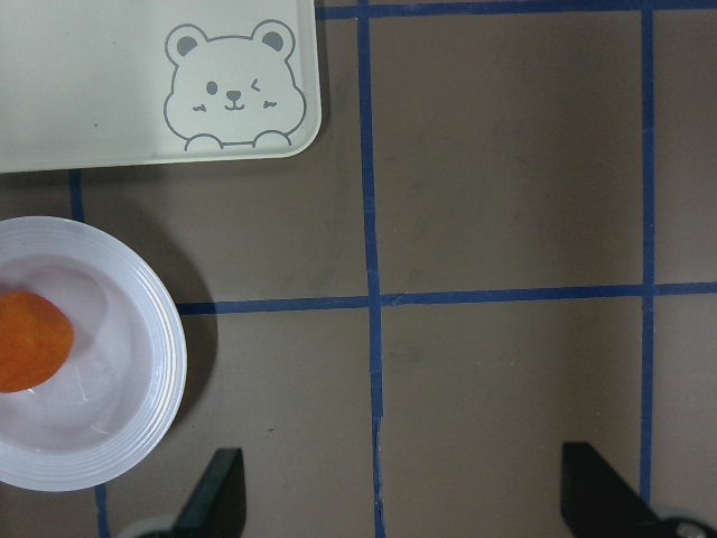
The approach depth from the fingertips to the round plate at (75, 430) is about 0.273 meters.
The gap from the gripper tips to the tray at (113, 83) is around 0.402 meters.
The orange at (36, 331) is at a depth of 0.405 meters.
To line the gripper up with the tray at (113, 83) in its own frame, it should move 0.216 meters left and 0.179 meters up.
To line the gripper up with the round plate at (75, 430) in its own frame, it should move 0.257 meters left and 0.112 meters down.
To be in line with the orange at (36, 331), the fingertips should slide 0.266 meters left.
